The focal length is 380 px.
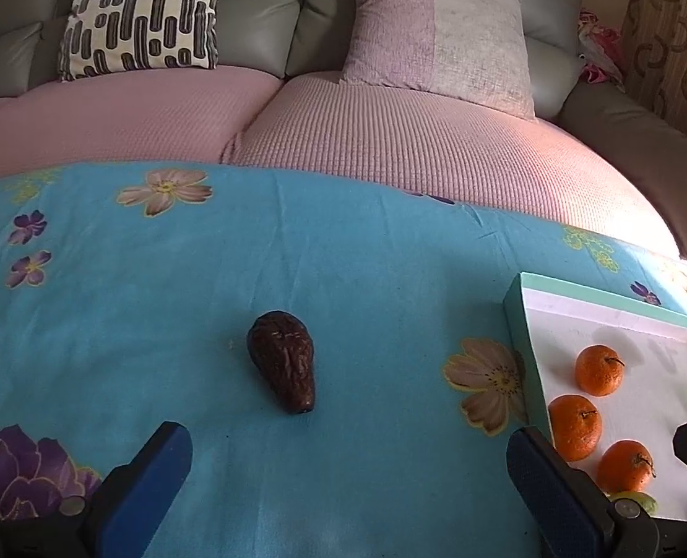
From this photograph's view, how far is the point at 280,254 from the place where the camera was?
0.270m

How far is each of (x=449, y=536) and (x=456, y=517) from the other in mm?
11

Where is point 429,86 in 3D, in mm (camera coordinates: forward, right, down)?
(650, 162, -372)

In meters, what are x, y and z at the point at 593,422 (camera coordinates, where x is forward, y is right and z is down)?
(0.163, 0.137, 0.075)

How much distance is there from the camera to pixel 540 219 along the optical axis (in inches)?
15.01

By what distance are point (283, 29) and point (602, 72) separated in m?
0.910

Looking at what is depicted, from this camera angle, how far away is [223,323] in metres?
0.220

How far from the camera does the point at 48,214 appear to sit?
10.44 inches

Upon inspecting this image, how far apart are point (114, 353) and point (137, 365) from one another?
1.8 cm

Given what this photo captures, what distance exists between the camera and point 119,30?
561 millimetres

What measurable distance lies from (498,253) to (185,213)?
0.879 feet

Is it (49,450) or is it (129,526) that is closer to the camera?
(129,526)

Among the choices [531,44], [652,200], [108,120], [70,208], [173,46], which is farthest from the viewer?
[531,44]

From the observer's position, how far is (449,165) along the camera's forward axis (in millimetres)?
441

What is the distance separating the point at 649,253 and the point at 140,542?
57.7 centimetres

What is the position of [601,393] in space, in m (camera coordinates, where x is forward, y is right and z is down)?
(0.201, 0.171, 0.072)

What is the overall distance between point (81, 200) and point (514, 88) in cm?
75.8

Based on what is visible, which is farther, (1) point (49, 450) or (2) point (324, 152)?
(2) point (324, 152)

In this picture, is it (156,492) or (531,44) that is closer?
(156,492)

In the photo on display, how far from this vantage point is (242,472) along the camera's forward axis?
0.157 metres

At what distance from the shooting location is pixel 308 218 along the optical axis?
30.5 centimetres

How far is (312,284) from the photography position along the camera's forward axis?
0.255 m

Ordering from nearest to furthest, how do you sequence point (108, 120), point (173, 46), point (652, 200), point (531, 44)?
1. point (108, 120)
2. point (652, 200)
3. point (173, 46)
4. point (531, 44)
